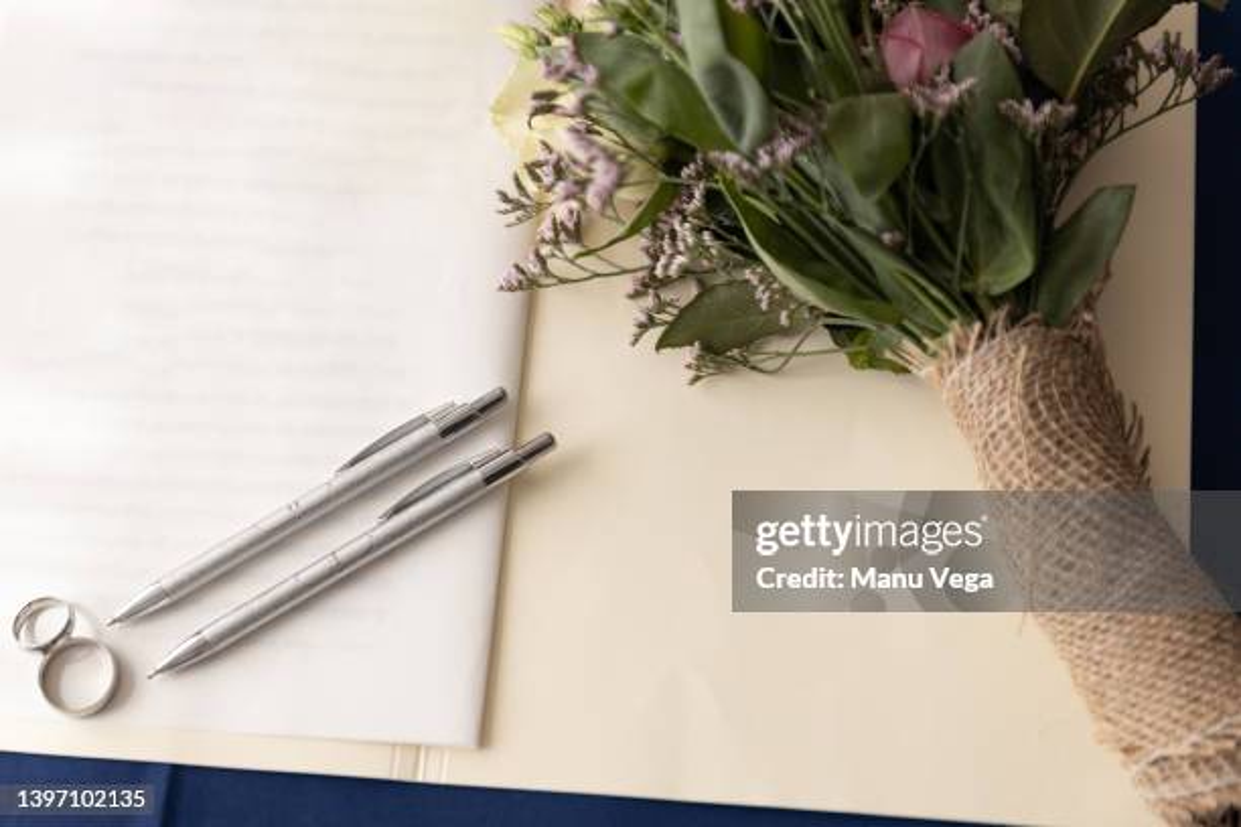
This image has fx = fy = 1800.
[request] Is the green leaf near (994, 173) nearer the camera than pixel (88, 596) is?
[reply] Yes.
[request] Work out how far the silver pen near (361, 548) is from the camera's viewpoint.
[reply] 54.9 centimetres.
[request] How far is the pen clip near (441, 481) from where the picture was taken?
[reply] 55.6 centimetres.
[request] So how far away from us is pixel (1223, 29) in this picture?
[reply] 59.6 centimetres.
[request] For this image, determine the depth of pixel (463, 197).
[reply] 58.4 centimetres.
[request] distance from camera to pixel (217, 260)?
[reply] 58.3 centimetres.
